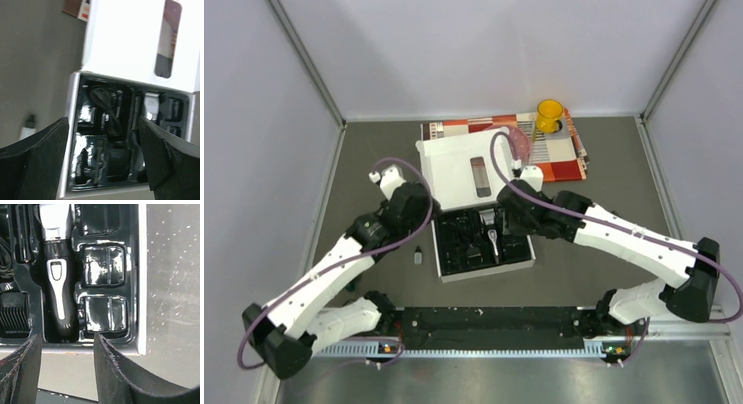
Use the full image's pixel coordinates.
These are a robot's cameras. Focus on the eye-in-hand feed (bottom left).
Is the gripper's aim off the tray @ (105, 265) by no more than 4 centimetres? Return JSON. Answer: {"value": false}
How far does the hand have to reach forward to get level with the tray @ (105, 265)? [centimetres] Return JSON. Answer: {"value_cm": 13.0}
